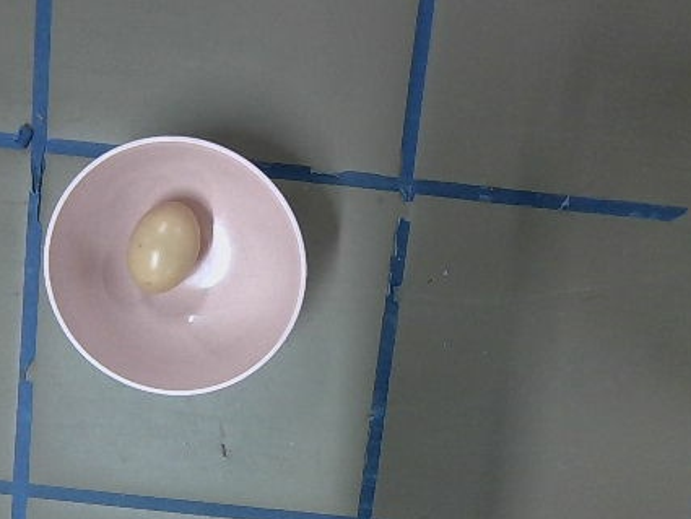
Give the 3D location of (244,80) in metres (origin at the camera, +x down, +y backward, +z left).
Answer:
(-0.114, -0.484, 0.065)

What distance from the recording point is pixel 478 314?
1.660 ft

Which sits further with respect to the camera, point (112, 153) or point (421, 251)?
point (421, 251)

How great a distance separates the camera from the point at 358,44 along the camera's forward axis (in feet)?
1.58

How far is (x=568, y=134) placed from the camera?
19.38 inches

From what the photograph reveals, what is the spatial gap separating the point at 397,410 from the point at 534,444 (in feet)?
0.32

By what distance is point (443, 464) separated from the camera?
1.702 feet

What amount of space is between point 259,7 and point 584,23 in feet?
0.68

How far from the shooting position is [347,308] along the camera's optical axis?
504 mm

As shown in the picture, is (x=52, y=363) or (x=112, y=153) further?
(x=52, y=363)

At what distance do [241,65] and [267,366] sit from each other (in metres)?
0.20

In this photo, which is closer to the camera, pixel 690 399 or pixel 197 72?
pixel 197 72

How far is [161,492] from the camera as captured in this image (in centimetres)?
51.8

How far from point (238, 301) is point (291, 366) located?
0.195 ft

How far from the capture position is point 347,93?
0.49 meters

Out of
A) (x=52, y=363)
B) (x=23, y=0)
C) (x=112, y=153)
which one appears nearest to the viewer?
(x=112, y=153)

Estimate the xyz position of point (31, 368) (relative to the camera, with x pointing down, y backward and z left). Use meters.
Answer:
(0.074, -0.505, 0.214)

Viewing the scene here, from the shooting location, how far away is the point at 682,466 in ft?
1.71

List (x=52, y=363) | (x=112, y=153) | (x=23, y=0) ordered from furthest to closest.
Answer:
(x=52, y=363) > (x=23, y=0) > (x=112, y=153)

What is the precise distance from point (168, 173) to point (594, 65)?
279mm

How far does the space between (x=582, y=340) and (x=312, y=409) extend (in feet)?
0.62

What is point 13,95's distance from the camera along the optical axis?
18.99 inches

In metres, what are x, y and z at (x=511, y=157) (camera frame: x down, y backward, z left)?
(-0.066, -0.493, -0.108)
